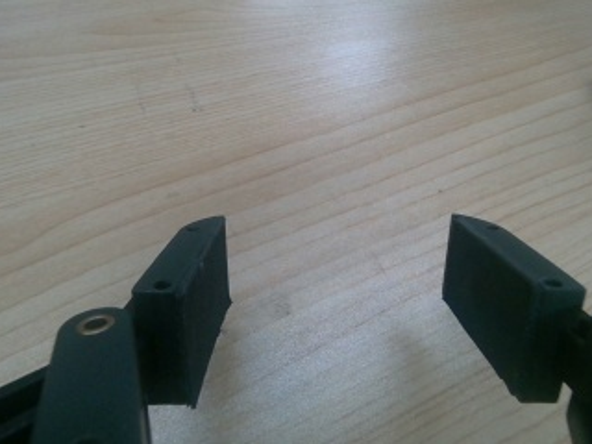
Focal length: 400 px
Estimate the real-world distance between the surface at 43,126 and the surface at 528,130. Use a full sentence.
distance from the surface at 43,126 to the surface at 528,130 is roughly 19.8 cm
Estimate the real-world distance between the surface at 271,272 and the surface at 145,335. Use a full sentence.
distance from the surface at 271,272 to the surface at 145,335 is roughly 6.1 cm
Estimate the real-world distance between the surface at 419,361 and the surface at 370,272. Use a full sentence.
distance from the surface at 419,361 to the surface at 370,272 is roughly 3.0 cm
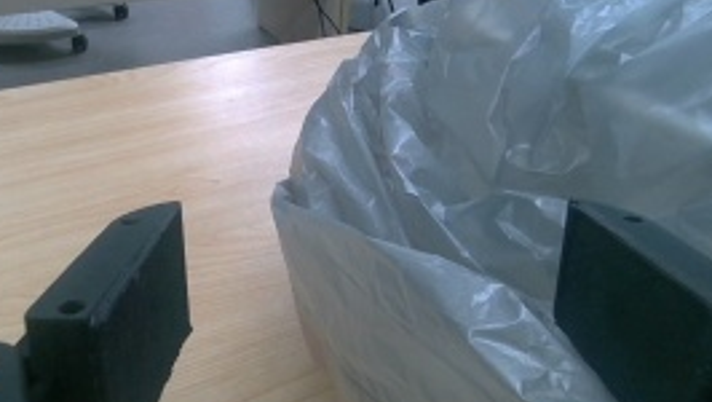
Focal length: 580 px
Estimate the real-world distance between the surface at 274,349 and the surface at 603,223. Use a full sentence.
distance from the surface at 274,349 to the surface at 603,223 is roughly 19.2 cm
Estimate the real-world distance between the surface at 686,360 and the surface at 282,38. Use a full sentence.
distance from the surface at 686,360 to the surface at 282,38 is roughly 199.8 cm
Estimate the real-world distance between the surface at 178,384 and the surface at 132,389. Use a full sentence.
distance from the surface at 178,384 to the surface at 132,389 is roughly 17.6 cm
